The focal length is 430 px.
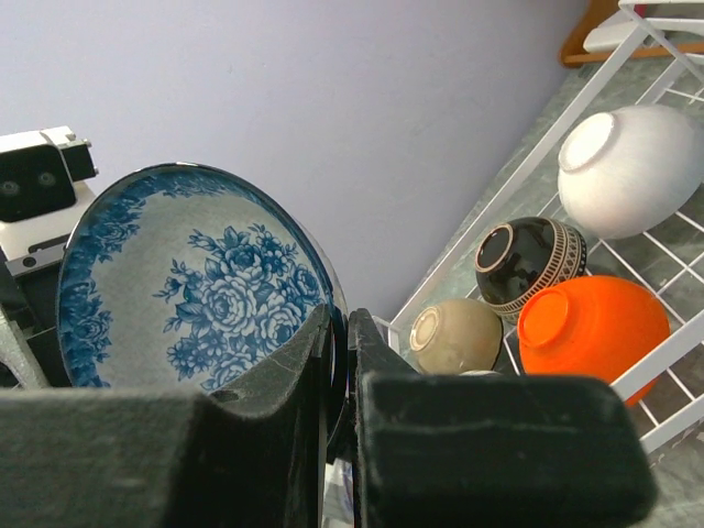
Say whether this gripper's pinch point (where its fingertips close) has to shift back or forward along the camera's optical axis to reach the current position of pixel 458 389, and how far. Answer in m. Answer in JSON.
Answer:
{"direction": "back", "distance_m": 0.115}

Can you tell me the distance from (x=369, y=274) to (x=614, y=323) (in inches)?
22.17

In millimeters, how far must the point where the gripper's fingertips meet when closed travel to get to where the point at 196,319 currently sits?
79

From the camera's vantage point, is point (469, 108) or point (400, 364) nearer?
point (400, 364)

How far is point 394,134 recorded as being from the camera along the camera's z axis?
2.358ft

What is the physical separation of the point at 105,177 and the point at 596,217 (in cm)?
73.5

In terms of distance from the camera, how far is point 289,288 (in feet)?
0.571

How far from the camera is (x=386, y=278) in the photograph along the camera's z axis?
2.723 feet

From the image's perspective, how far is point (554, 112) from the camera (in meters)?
0.650

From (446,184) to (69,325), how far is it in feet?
2.188

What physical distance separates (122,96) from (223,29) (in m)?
0.194

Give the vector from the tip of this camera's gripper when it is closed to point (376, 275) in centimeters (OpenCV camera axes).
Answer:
(3.5, 1.1, 67.7)

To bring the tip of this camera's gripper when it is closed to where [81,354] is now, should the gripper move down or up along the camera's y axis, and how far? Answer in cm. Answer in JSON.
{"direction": "down", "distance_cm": 2.0}

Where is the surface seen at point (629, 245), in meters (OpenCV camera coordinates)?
(0.255, -0.014, 0.406)

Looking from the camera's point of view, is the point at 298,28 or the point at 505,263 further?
the point at 298,28

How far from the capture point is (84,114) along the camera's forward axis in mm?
682

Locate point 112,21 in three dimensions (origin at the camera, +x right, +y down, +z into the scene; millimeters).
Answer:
(-365, -353, 631)

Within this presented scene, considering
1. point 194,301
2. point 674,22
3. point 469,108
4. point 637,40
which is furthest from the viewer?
point 469,108

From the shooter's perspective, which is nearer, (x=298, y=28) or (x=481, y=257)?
(x=481, y=257)

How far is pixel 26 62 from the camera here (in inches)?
25.48

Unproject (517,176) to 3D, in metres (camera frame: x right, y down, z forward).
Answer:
(0.161, -0.086, 0.441)

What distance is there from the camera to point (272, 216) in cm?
15.6

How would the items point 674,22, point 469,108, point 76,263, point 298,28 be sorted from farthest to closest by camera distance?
point 469,108, point 298,28, point 674,22, point 76,263

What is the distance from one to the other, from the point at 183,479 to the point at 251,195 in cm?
12.8

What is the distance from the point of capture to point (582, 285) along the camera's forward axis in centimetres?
31.8

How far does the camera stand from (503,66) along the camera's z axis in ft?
2.238

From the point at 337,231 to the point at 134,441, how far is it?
75.8 centimetres
